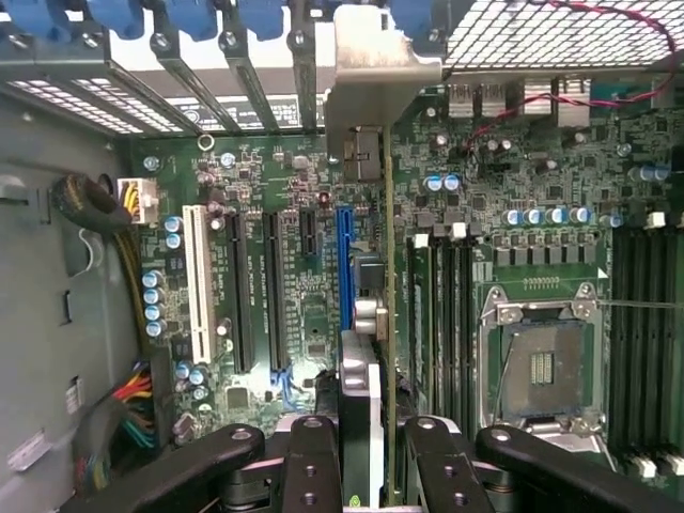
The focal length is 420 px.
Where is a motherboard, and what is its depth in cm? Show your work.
Location: (535, 227)
Edge pixels: (144, 262), (674, 282)
Size in the image = √((674 - 144)² + (282 - 262)²) = 530 px
Physical size ≈ 30.9 cm
Distance from the camera = focal length × physical size / size in the image = 420 × 30.9 / 530 = 24.5 cm
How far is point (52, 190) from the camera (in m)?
0.170
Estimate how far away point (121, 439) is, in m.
0.195
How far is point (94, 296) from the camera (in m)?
0.199
